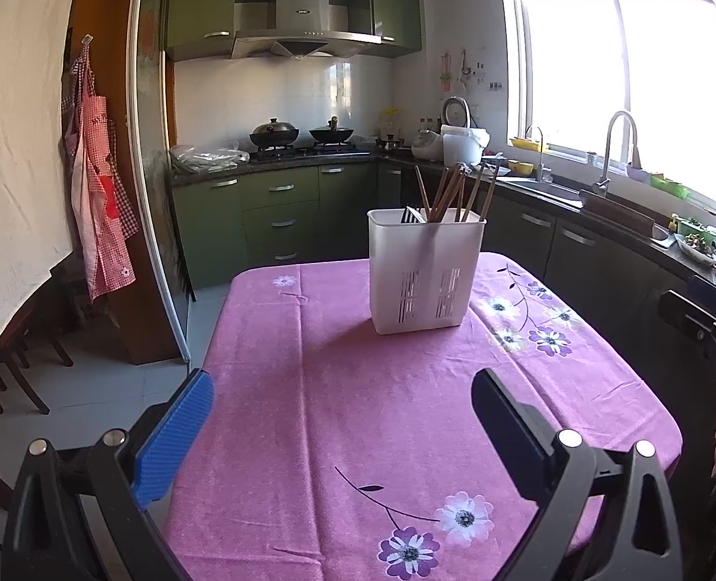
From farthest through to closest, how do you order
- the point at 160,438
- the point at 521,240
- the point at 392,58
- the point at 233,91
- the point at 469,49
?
the point at 392,58, the point at 233,91, the point at 469,49, the point at 521,240, the point at 160,438

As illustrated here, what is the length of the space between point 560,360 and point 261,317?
17.51 inches

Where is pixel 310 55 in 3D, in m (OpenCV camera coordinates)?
(-0.334, -1.756, 1.847)

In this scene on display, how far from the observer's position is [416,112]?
2.089 meters

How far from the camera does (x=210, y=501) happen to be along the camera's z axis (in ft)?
0.674

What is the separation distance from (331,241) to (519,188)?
127.9 cm

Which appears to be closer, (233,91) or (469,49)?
(469,49)

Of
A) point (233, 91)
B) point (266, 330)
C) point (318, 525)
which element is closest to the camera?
point (318, 525)

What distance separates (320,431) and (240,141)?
2188 millimetres

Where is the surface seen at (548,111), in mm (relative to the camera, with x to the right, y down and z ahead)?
(1115, -1017, 1339)

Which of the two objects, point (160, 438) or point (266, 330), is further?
point (266, 330)

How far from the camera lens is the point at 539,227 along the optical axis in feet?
3.145

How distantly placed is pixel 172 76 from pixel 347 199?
5.046ft

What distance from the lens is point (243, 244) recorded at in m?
1.801

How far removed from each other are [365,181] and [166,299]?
137.7 cm

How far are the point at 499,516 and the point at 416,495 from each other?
0.079 m

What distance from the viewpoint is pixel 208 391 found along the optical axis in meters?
0.106

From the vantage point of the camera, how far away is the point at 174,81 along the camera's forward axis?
5.023 ft

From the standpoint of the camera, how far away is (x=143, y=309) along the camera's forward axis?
1.149 metres

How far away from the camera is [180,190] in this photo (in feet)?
4.863

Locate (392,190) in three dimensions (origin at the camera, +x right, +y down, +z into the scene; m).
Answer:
(0.211, -0.602, 1.830)

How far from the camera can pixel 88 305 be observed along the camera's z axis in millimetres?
1466

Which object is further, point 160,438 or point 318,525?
point 318,525
